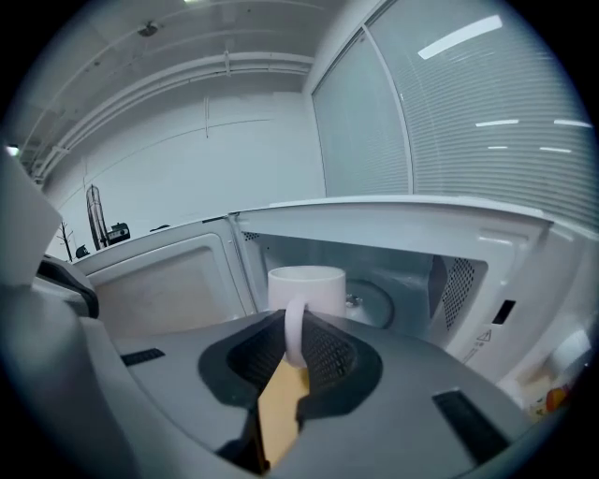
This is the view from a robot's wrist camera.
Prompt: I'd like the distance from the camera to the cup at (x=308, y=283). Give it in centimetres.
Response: 12 centimetres

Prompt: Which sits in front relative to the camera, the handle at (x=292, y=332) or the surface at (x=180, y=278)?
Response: the handle at (x=292, y=332)

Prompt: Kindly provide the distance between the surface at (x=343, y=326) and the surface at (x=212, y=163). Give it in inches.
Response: 79 inches

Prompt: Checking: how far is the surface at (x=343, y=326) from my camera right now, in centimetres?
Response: 8 centimetres

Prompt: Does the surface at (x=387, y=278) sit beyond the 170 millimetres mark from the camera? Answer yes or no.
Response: yes

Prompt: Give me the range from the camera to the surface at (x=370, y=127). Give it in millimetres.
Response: 798 millimetres

